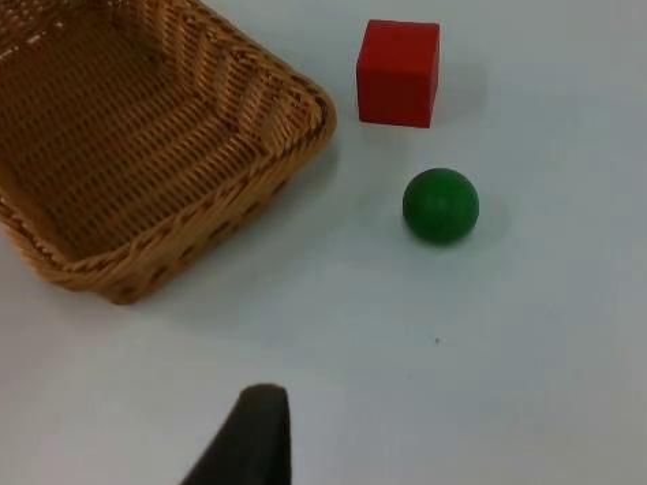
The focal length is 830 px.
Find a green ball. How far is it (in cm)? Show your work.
Pixel: (442, 205)
Edge pixels: (441, 168), (441, 246)
Span in pixels = 246 - 168 = 78 px
Real span ≈ 4.4 cm
Distance from the camera = focal length × real span / span in pixels = 830 × 4.4 / 78 = 46.8 cm
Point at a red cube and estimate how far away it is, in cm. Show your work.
Pixel: (397, 71)
Edge pixels: (394, 125), (400, 22)
Span in pixels = √((400 - 394)² + (125 - 22)²) = 103 px
Real span ≈ 6.5 cm
Distance from the camera = focal length × real span / span in pixels = 830 × 6.5 / 103 = 52.4 cm
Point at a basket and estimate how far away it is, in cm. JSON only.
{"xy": [306, 134], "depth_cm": 46.2}
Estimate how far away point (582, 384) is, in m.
0.42
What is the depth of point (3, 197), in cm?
43.6
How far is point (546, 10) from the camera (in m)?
0.61
